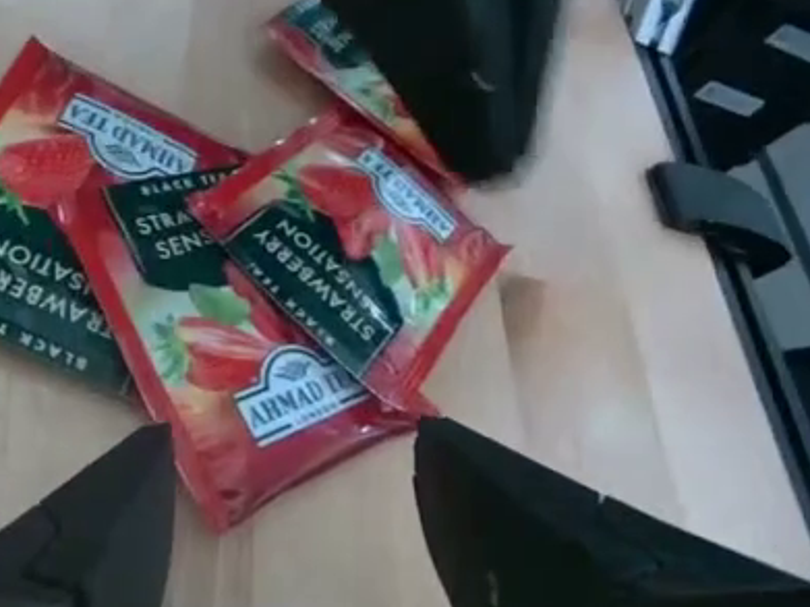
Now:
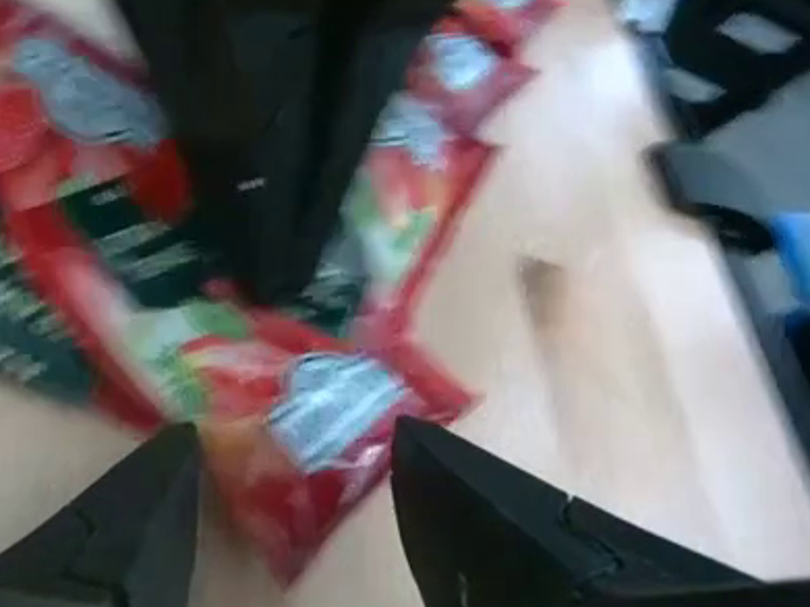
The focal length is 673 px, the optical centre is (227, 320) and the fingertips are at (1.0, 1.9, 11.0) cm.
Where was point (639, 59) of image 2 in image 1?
[649, 79]
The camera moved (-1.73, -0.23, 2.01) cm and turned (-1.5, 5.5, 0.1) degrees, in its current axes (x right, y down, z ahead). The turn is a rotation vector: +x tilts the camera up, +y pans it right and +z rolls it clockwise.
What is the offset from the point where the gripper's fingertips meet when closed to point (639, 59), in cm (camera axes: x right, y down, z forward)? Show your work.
Same point in image 1: (649, 79)
Lens distortion: small
Without the rotation = (649, 79) rotated by (1.5, -5.5, -0.1) degrees = (567, 72)
Disparity in x = 567 - 639 = -72 px
Pixels from centre = 567 - 227 = 340 px
Depth = (focal length · move right - pixels from centre · move ahead) / disparity = (673 · (-1.73) - 340 · 2.01) / (-72) = (-1164.29 - 683.4) / (-72) = -1847.69 / (-72) = 25.7 cm
Right of the camera ≈ 16.0 cm
Down from the camera ≈ -10.1 cm
From the fingertips = (right, down, depth) - fingertips = (16.0, -10.1, 25.7) - (1.0, 1.9, 11.0) = (15.0, -12.0, 14.7) cm
Between the fingers? no
